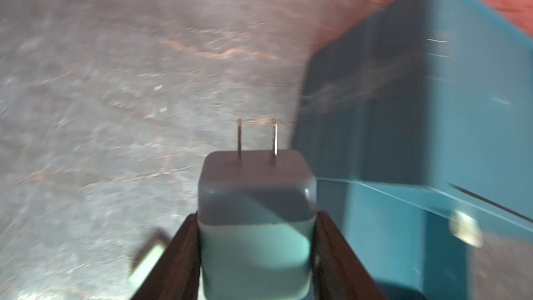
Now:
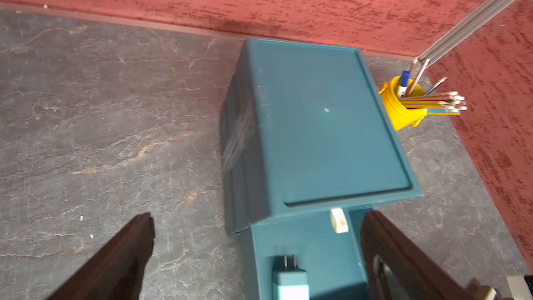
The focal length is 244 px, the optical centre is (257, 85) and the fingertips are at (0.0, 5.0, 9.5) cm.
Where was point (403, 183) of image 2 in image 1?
out of view
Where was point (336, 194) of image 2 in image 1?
[491, 198]
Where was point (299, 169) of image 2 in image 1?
[459, 150]
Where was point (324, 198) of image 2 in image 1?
[480, 196]
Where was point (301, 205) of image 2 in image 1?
[461, 192]
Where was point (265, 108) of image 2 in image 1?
[446, 62]
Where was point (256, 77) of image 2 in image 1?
[440, 20]
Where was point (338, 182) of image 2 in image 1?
[492, 187]
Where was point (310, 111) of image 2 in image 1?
[486, 94]
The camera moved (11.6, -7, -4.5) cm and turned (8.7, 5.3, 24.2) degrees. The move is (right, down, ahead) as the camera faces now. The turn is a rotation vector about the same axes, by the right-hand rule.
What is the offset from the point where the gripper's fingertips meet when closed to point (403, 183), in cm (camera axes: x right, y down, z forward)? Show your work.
In image 1: out of view, so can't triangulate
Depth ≈ 28.0 cm
Right of the camera ≈ 16.9 cm
Down from the camera ≈ 10.5 cm
From the fingertips = (right, down, depth) - fingertips = (16.9, 10.5, 28.0) - (0.0, 5.0, 9.5) = (16.9, 5.5, 18.5) cm
Between the fingers? no
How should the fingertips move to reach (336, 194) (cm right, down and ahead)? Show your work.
In image 1: (491, 198)
Lens distortion: small
With the camera's turn undone = (491, 198) rotated by (-8.7, -5.3, -24.2) degrees = (493, 132)
Shift in x = 493 - 336 = 157 px
Pixels from centre = 493 - 257 = 236 px
Depth = (focal length × move right - pixels from centre × move ahead) / shift = (244 × 11.6 - 236 × (-4.5)) / 157 = (2830.4 - (-1062)) / 157 = 3892.4 / 157 = 24.8 cm
Right of the camera ≈ 8.1 cm
Down from the camera ≈ 10.3 cm
From the fingertips = (right, down, depth) - fingertips = (8.1, 10.3, 24.8) - (0.0, 5.0, 9.5) = (8.1, 5.3, 15.3) cm
Between the fingers? no
